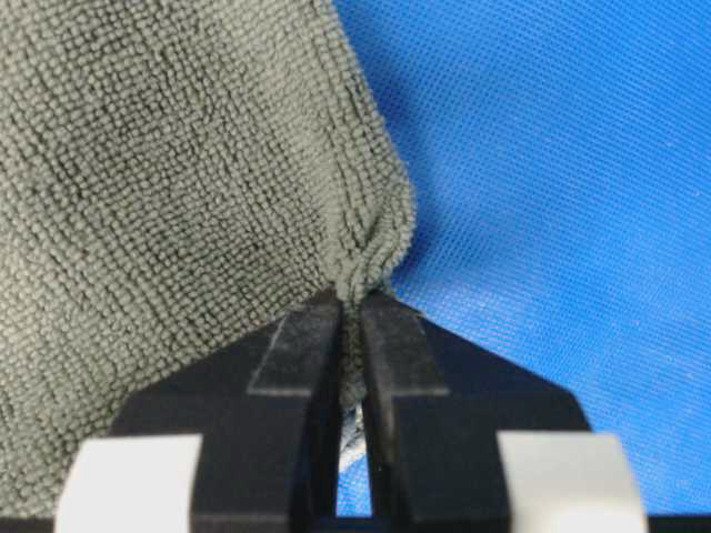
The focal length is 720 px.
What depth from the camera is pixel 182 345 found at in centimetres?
16.4

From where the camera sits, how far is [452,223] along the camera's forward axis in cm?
16.5

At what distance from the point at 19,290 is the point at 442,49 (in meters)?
0.106

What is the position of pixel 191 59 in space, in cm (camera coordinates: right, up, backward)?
(-3.6, 4.9, -16.3)

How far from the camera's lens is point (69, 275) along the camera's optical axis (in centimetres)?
16.0

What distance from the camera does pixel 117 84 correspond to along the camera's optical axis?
160mm

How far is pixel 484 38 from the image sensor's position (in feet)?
0.511

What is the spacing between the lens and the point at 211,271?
0.544 feet

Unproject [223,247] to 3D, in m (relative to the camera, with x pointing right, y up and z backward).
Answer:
(-0.029, 0.007, -0.167)

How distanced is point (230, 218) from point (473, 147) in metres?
0.058

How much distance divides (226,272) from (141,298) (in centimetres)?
2.0

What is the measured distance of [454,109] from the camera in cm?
15.8

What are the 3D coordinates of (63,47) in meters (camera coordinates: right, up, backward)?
(-0.063, 0.050, -0.157)

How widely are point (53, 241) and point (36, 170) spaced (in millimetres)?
16

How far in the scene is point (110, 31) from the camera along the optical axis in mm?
159

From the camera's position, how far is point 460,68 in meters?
0.156

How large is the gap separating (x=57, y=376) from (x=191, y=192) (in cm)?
5.1
